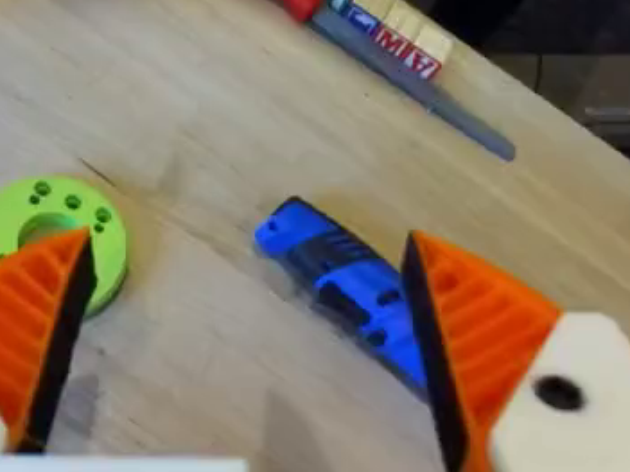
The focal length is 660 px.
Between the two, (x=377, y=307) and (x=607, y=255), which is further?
(x=607, y=255)

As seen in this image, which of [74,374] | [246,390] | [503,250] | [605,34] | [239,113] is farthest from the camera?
[605,34]

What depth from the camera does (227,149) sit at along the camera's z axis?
456 mm

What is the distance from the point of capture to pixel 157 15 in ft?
1.568

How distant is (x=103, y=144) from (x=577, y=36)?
2.206 m

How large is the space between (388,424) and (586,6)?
2333 mm

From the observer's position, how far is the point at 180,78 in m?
0.464

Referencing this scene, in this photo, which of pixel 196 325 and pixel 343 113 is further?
pixel 343 113

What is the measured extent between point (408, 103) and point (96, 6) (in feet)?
0.846

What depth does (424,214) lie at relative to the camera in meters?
0.508

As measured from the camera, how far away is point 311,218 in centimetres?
42.1

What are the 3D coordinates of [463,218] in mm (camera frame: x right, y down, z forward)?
(113, -14, 523)

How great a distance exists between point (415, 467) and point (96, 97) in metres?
0.317

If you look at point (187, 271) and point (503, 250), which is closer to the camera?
point (187, 271)

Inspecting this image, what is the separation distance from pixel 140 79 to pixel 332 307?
0.679 feet

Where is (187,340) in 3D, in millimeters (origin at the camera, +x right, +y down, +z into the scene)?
(-77, 63, 391)

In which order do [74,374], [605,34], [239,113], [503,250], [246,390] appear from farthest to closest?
[605,34] → [503,250] → [239,113] → [246,390] → [74,374]

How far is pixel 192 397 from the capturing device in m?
0.380

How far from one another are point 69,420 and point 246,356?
111 millimetres

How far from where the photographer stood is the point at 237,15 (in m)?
0.511

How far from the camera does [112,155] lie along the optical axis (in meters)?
0.417

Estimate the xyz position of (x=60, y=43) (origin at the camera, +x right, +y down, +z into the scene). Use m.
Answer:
(-0.176, -0.133, 0.433)

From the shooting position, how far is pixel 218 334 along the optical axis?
15.80 inches
